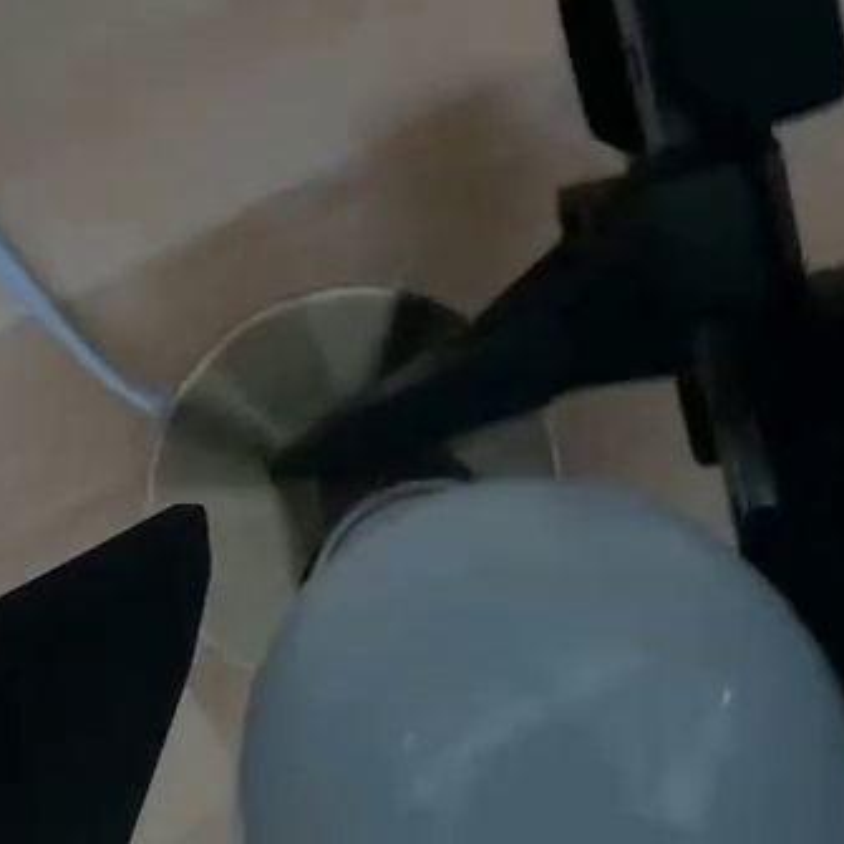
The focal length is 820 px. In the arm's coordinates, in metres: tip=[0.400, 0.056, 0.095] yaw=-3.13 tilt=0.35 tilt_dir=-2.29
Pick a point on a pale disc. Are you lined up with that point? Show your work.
Pale disc: at (296, 361)
Going straight down, the gripper lands at: (346, 428)
Offset right in the image ≈ -0.013 m
Offset up in the image ≈ 0.017 m
Image right, in the arm's axes = (cos(yaw), sin(yaw)) = (cos(-3.13), sin(-3.13)) = (-1.000, -0.012)
Image up, in the arm's axes = (-sin(yaw), cos(yaw)) = (0.012, -1.000)
Move = offset right × image right + offset up × image up = -0.013 × (-1.000, -0.012) + 0.017 × (0.012, -1.000) = (0.013, -0.017) m
New position = tip + move = (0.400, 0.056) + (0.013, -0.017) = (0.413, 0.039) m
Distance to move = √(0.013² + (-0.017)²) = 0.021 m
Lined up (within 0.02 m)? 0.021 ≥ 0.02, so no
